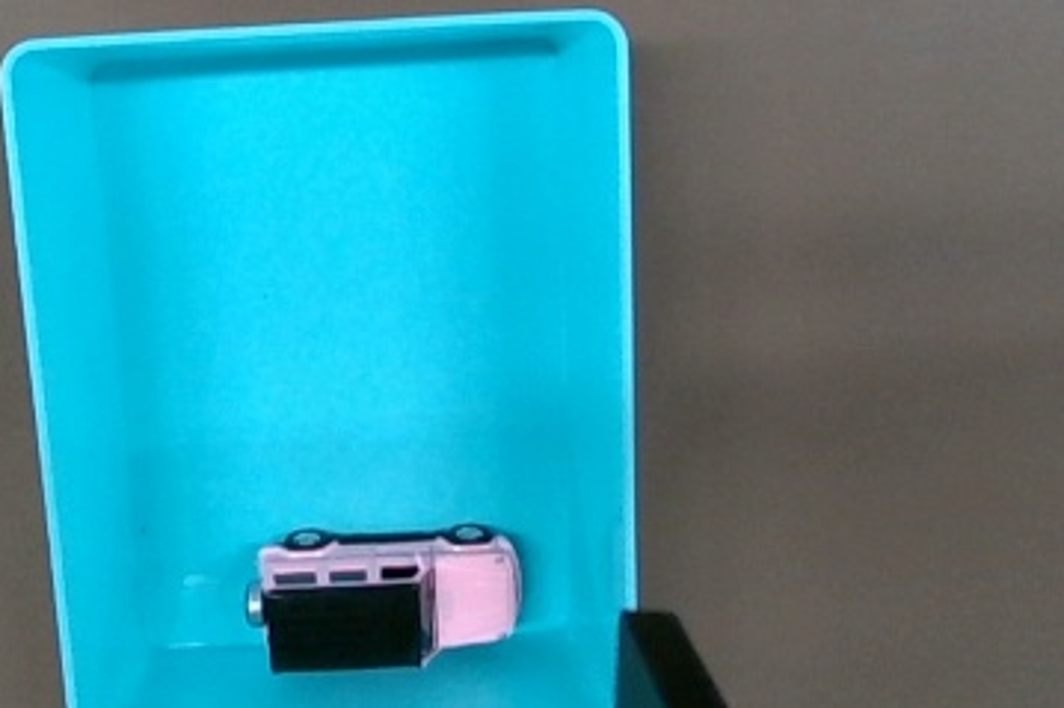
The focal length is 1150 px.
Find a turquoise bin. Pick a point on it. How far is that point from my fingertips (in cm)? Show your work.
Where the fingertips would meet: at (290, 635), depth ~ 16.4 cm
Turquoise bin: at (321, 256), depth ~ 53.9 cm
Forward = object depth - fingertip depth = 53.9 - 16.4 = 37.5 cm
Right of the fingertips ~ -1.0 cm
Down from the fingertips ~ -4.2 cm
Distance = sqrt(forward**2 + right**2 + down**2) = sqrt(37.5**2 + (-1.0)**2 + (-4.2)**2) = 37.7 cm
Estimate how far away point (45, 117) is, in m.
0.467
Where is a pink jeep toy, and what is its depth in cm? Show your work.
Position in the image: (342, 599)
Edge pixels: (247, 601), (519, 595)
Size in pixels = sqrt((519 - 247)**2 + (601 - 595)**2) = 272 px
Actual size ~ 12.7 cm
Depth = focal length * actual size / size in pixels = 1150 * 12.7 / 272 = 53.7 cm
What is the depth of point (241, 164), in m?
0.531
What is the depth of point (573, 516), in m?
0.547
